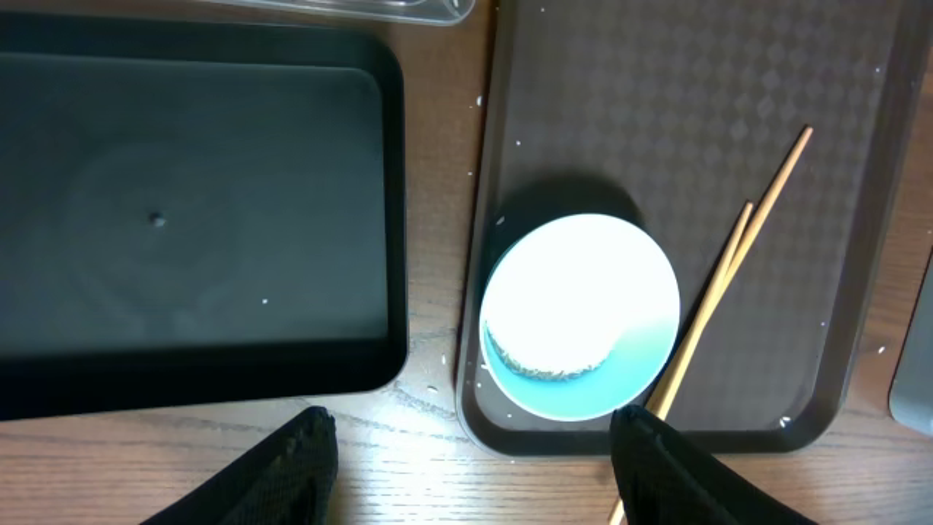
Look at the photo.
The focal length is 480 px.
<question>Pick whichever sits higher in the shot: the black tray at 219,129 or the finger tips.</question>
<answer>The black tray at 219,129</answer>
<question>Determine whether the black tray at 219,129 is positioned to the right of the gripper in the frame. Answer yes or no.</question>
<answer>No</answer>
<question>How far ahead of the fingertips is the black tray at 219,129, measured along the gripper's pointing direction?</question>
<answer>About 19.2 centimeters</answer>
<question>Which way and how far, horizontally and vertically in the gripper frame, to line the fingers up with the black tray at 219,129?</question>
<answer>Left 13.6 centimeters, then up 2.5 centimeters</answer>
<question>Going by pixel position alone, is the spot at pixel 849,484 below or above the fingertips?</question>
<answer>Below</answer>
